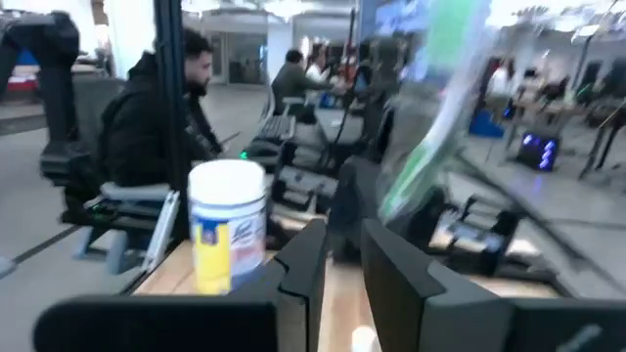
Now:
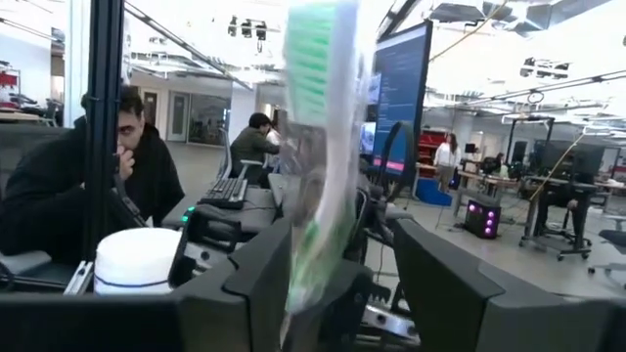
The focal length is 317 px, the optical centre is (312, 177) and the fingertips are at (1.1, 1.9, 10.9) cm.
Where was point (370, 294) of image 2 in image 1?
[443, 210]
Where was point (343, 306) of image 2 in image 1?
[422, 218]
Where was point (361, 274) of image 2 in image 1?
[437, 193]
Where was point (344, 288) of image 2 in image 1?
[424, 203]
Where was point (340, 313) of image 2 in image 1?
[420, 222]
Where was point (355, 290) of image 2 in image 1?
[432, 205]
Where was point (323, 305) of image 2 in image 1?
[412, 213]
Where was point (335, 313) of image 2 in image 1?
[416, 221]
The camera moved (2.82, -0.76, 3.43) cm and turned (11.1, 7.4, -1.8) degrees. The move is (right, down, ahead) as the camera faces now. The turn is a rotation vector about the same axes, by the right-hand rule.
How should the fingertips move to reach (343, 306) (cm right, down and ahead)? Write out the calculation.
Match in image 1: (422, 218)
Lens distortion: small
With the camera's turn undone = (422, 218) rotated by (-11.1, -7.4, 1.8) degrees = (379, 283)
Parallax in x = 379 - 343 = 36 px
Pixels from centre = 379 - 312 = 67 px
Depth = (focal length × move right - pixels from centre × move ahead) / parallax = (317 × 2.82 - 67 × 3.43) / 36 = (893.94 - 229.81) / 36 = 664.13 / 36 = 18.4 cm
Right of the camera = (x - centre x) × depth / focal length = (343 - 312) × 18.4 / 317 = 1.8 cm
Down from the camera = (y - centre y) × depth / focal length = (306 - 177) × 18.4 / 317 = 7.5 cm
Offset = (right, down, depth) - fingertips = (1.8, 7.5, 18.4) - (1.1, 1.9, 10.9) = (0.7, 5.6, 7.5) cm
Is that point where the fingertips would close? no
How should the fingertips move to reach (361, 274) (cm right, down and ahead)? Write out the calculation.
Match in image 1: (437, 193)
Lens distortion: small
With the camera's turn undone = (437, 193) rotated by (-11.1, -7.4, 1.8) degrees = (393, 257)
Parallax in x = 393 - 361 = 32 px
Pixels from centre = 393 - 312 = 81 px
Depth = (focal length × move right - pixels from centre × move ahead) / parallax = (317 × 2.82 - 81 × 3.43) / 32 = (893.94 - 277.83) / 32 = 616.11 / 32 = 19.3 cm
Right of the camera = (x - centre x) × depth / focal length = (361 - 312) × 19.3 / 317 = 3.0 cm
Down from the camera = (y - centre y) × depth / focal length = (274 - 177) × 19.3 / 317 = 5.9 cm
Offset = (right, down, depth) - fingertips = (3.0, 5.9, 19.3) - (1.1, 1.9, 10.9) = (1.9, 4.0, 8.4) cm
Is that point where the fingertips would close? no
